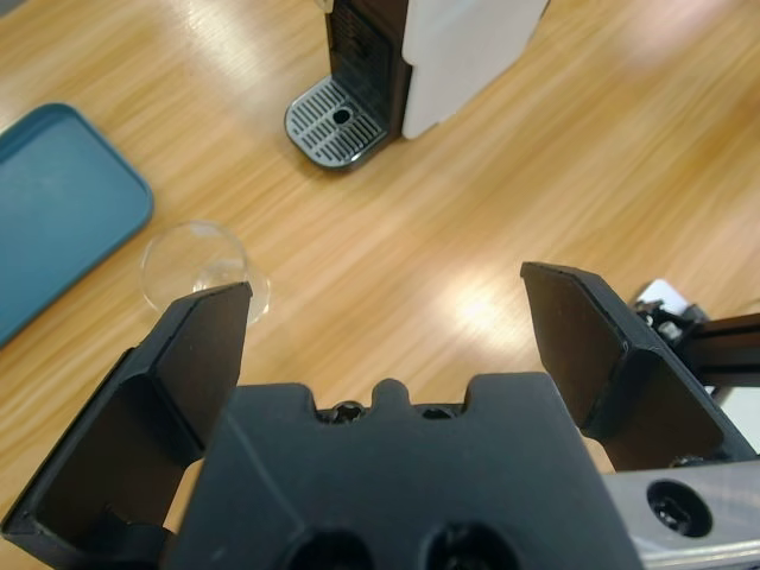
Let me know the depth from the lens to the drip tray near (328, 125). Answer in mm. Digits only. 329
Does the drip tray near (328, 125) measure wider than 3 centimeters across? yes
